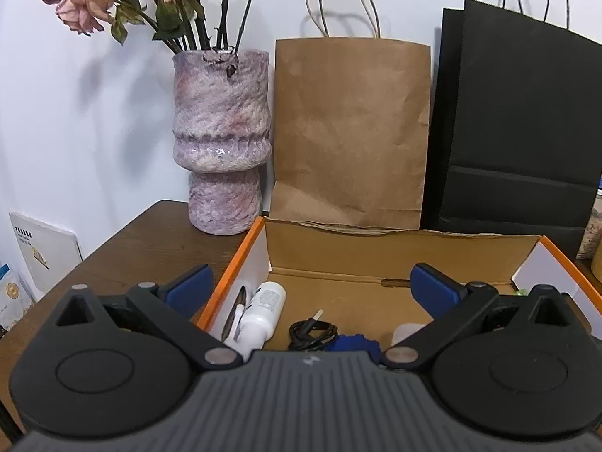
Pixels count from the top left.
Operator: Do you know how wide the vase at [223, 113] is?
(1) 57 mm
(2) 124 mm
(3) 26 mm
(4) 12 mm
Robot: 2
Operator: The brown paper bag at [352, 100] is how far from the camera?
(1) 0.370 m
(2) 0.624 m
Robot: 1
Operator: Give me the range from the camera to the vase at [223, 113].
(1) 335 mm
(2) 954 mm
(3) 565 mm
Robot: 1
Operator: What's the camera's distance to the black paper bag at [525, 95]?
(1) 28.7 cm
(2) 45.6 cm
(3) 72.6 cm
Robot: 1
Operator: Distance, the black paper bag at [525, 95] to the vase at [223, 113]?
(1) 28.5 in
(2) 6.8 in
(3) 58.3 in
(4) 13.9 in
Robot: 4
